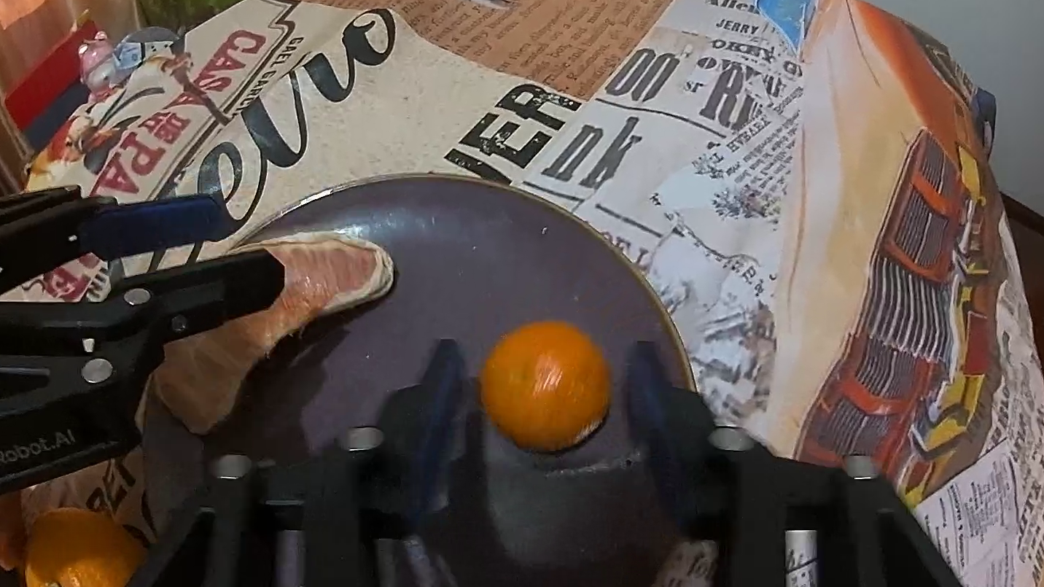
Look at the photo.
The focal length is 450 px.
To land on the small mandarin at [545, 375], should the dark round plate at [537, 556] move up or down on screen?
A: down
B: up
B

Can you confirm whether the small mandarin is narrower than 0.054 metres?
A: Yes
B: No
A

